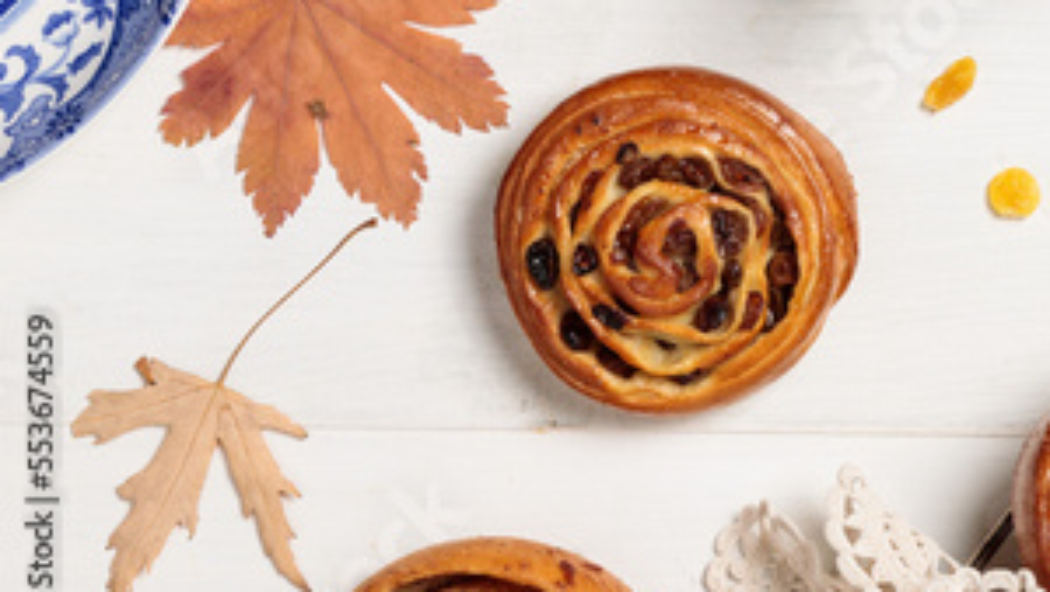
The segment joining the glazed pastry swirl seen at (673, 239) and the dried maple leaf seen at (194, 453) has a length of six inches.
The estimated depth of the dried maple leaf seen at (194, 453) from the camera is twenty-nine inches.
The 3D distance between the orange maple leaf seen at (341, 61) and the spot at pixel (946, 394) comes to seven inches.
